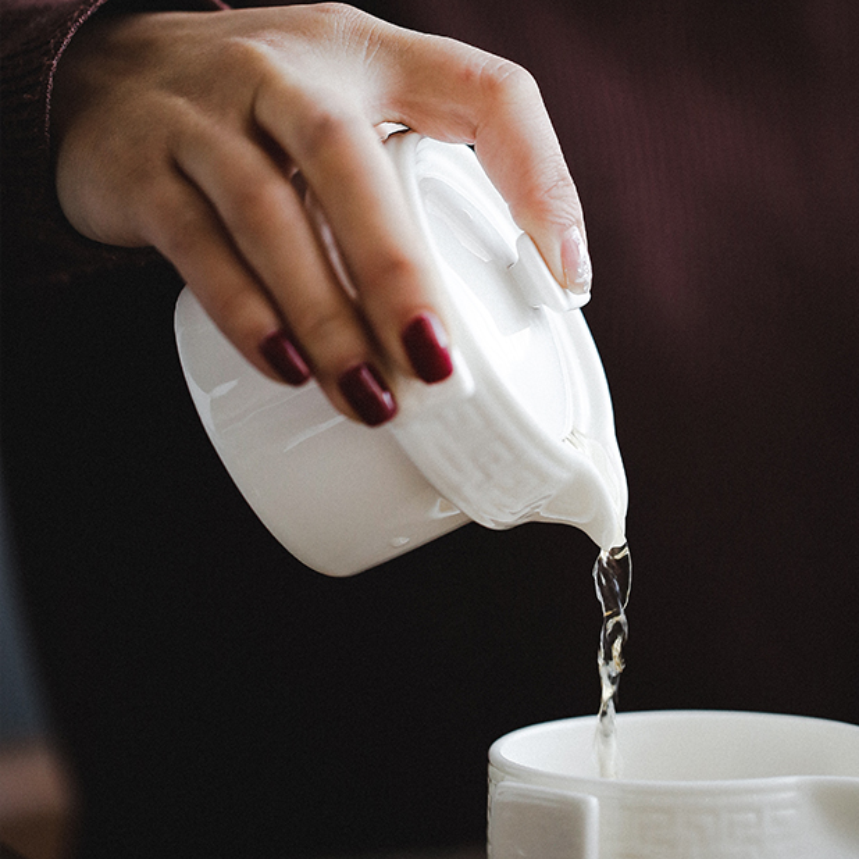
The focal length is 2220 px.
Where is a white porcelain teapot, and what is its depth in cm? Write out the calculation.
Location: (442, 427)
Endpoints: (241, 489), (584, 327)
Size in the image = √((584 − 241)² + (489 − 327)²) = 379 px
Actual size ≈ 9.1 cm
Distance from the camera = focal length × actual size / size in the image = 2220 × 9.1 / 379 = 53.3 cm
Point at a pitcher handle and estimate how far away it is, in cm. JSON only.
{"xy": [544, 833], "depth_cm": 51.3}
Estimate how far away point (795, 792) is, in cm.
50.6
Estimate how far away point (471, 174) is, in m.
0.558
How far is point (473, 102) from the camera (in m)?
0.556
